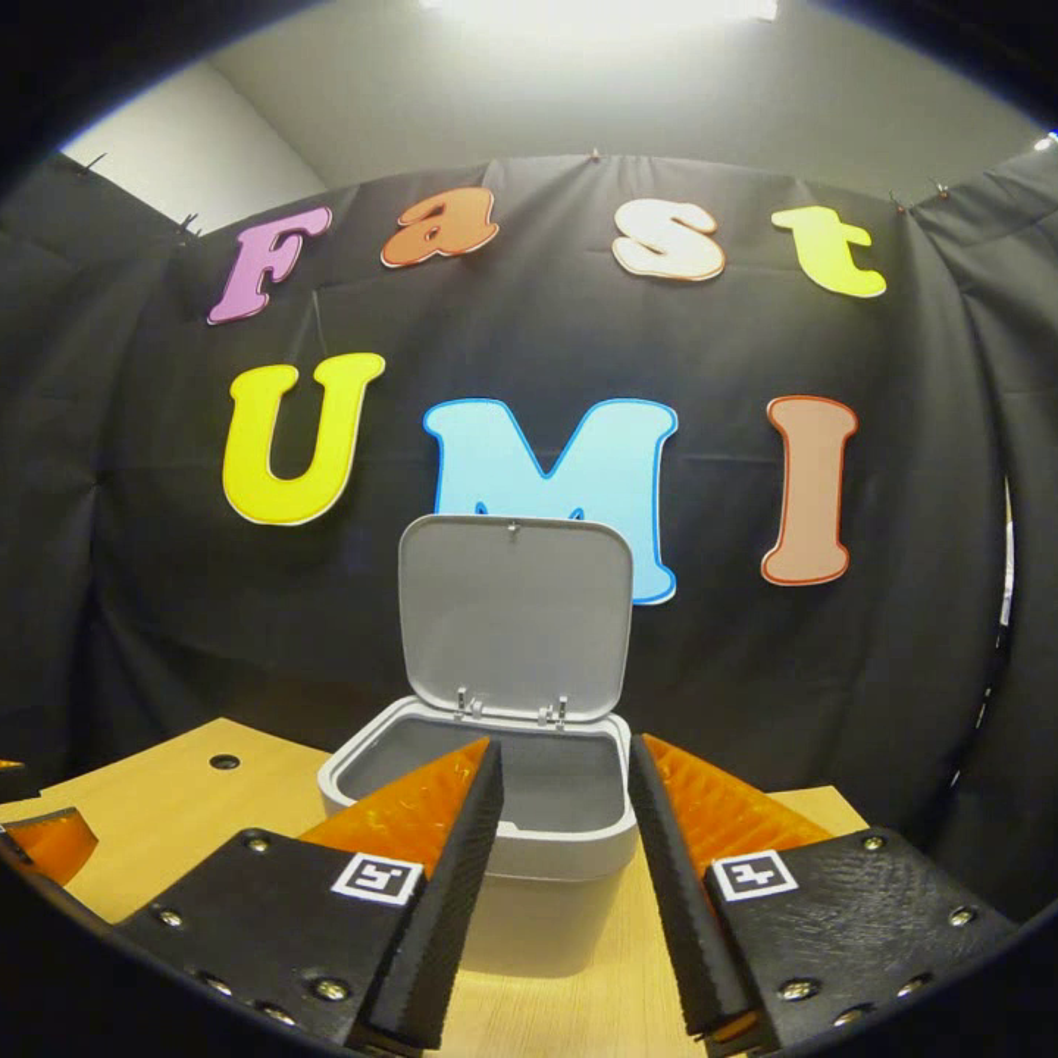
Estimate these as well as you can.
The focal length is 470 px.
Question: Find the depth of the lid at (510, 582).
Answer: about 34.9 centimetres

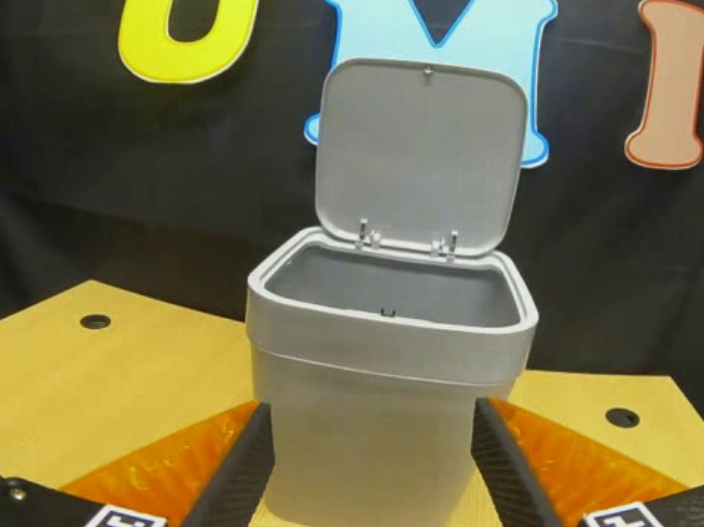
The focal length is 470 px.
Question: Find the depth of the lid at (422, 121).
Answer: about 40.4 centimetres

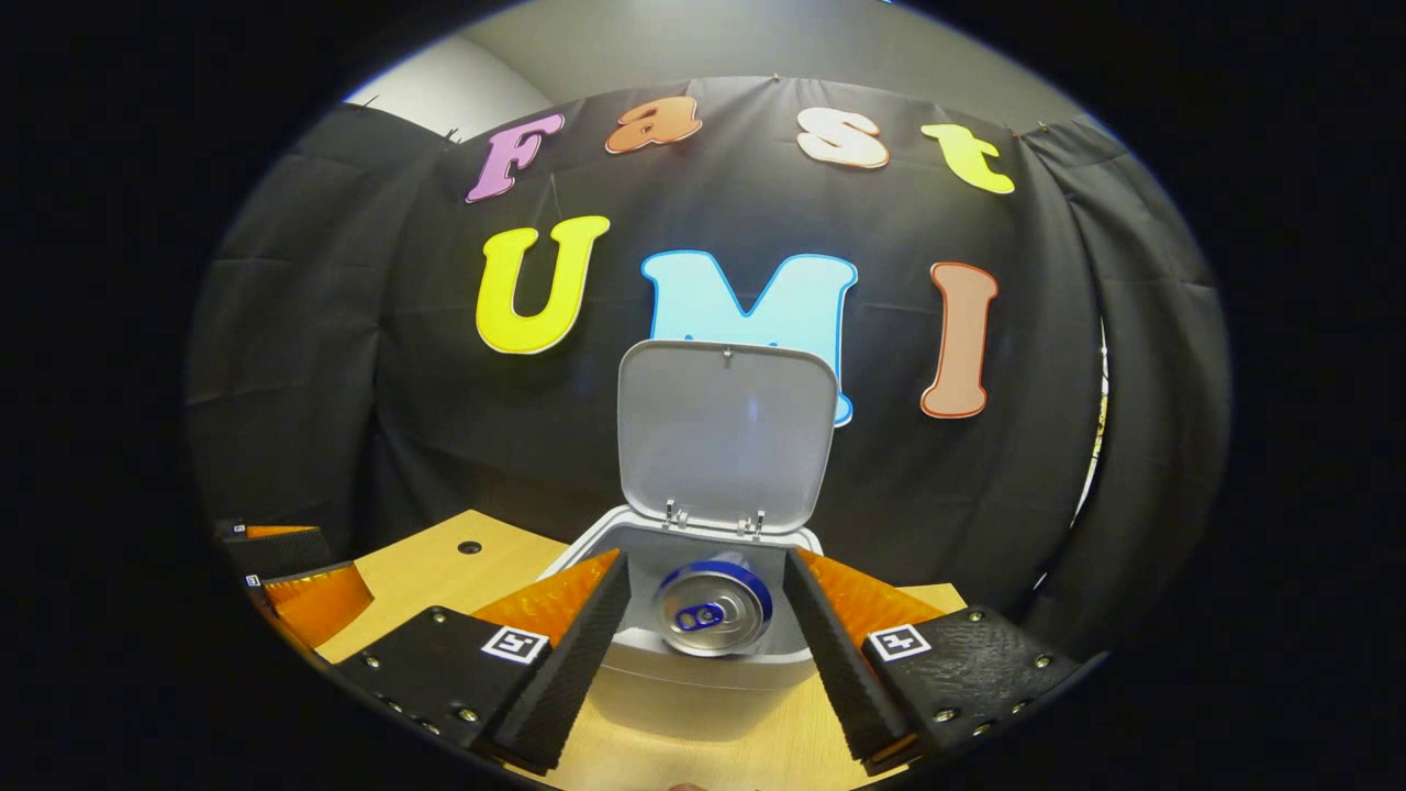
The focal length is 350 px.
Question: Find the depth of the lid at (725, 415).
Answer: about 28.3 centimetres

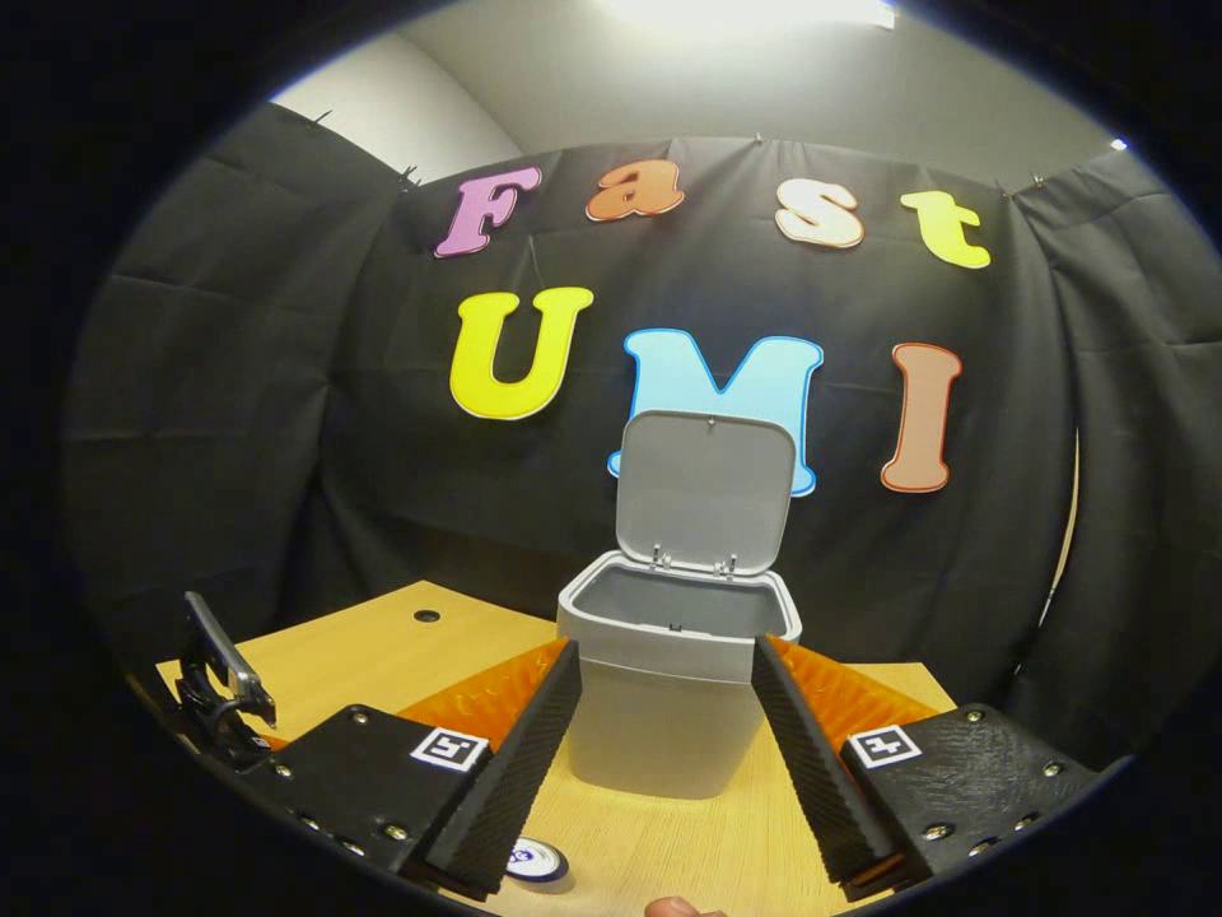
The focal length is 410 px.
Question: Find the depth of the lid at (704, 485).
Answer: about 42.0 centimetres

